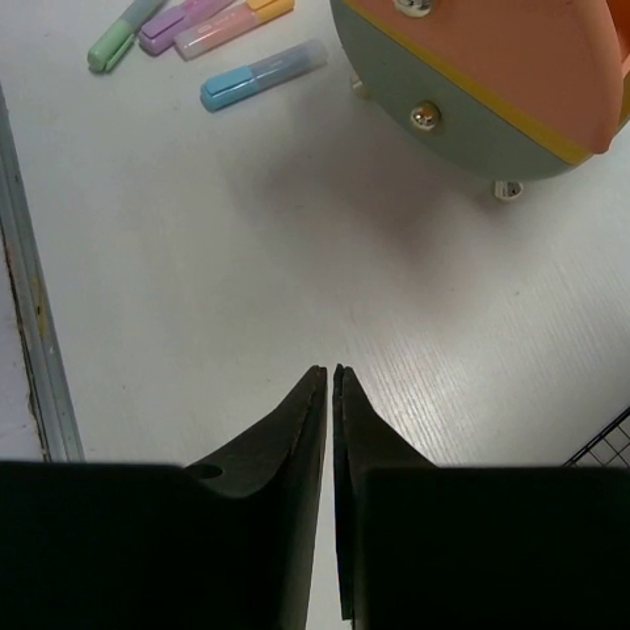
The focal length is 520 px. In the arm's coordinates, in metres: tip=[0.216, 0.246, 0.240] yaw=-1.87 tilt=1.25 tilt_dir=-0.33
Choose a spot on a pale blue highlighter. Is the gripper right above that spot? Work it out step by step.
Pale blue highlighter: pixel (239, 84)
Where the gripper would land: (314, 457)
Error right in the image ≈ -0.074 m
Error up in the image ≈ 0.307 m
Image right, in the arm's axes = (cos(yaw), sin(yaw)) = (cos(-1.87), sin(-1.87)) = (-0.295, -0.956)
Image up, in the arm's axes = (-sin(yaw), cos(yaw)) = (0.956, -0.295)
Move = error right × image right + error up × image up = -0.074 × (-0.295, -0.956) + 0.307 × (0.956, -0.295) = (0.315, -0.020) m
Goal = tip + move = (0.216, 0.246) + (0.315, -0.020) = (0.531, 0.226) m
Distance to move = √(0.315² + (-0.020)²) = 0.316 m
Lined up (within 0.02 m)? 0.316 ≥ 0.02, so no
